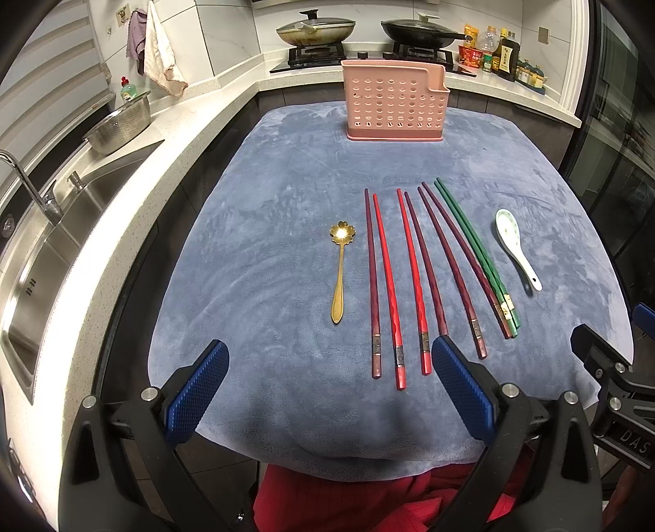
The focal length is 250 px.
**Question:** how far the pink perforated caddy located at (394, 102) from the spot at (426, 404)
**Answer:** 426 millimetres

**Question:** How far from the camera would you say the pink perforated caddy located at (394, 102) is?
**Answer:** 346 millimetres

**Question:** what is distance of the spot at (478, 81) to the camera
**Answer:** 574 millimetres

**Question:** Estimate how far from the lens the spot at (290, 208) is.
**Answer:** 329 millimetres

